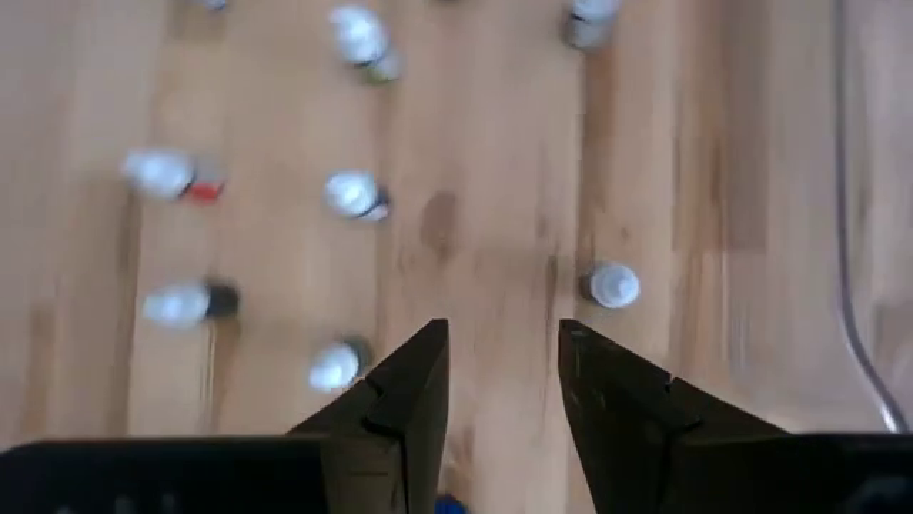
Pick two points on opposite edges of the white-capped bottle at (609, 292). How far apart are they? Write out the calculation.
Physical size ≈ 2.0 cm
Edges: (609, 261), (609, 309)
Size in the image = 309 − 261 = 48 px
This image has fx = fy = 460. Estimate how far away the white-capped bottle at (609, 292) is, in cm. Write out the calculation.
Depth = focal length × physical size ÷ size in the image = 460 × 2.0 ÷ 48 = 19.2 cm
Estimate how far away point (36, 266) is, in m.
0.241
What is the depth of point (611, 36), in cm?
22.2
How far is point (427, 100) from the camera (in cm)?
22.8
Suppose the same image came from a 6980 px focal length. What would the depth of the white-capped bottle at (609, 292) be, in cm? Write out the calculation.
Depth = focal length × physical size ÷ size in the image = 6980 × 2.0 ÷ 48 = 290.8 cm
